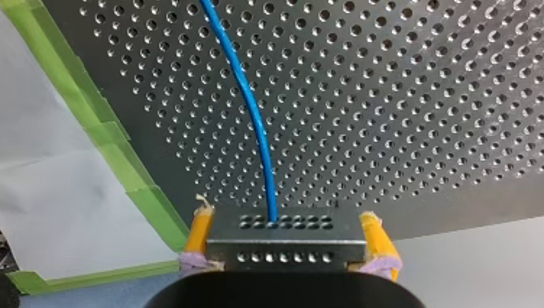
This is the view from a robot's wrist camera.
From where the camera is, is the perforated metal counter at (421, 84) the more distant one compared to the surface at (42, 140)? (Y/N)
N
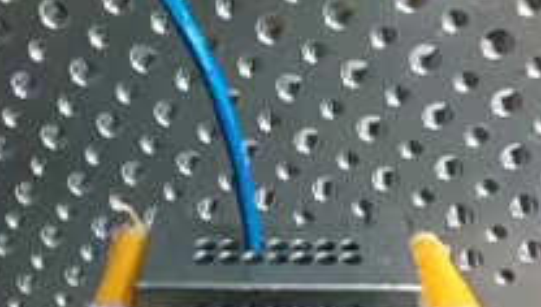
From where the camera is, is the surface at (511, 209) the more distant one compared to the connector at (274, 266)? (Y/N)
Y
